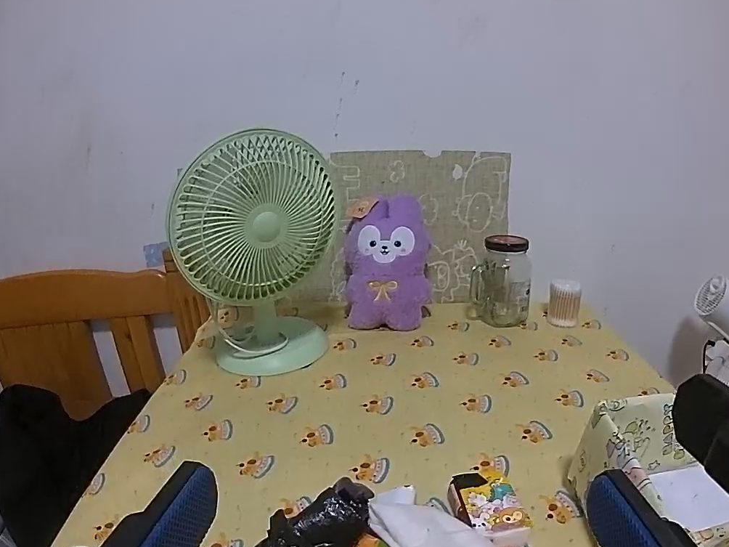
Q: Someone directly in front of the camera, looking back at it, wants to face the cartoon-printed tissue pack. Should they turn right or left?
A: Left
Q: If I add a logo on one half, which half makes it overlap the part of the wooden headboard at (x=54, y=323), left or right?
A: Left
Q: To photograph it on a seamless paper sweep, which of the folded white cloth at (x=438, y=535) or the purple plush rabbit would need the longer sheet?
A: The purple plush rabbit
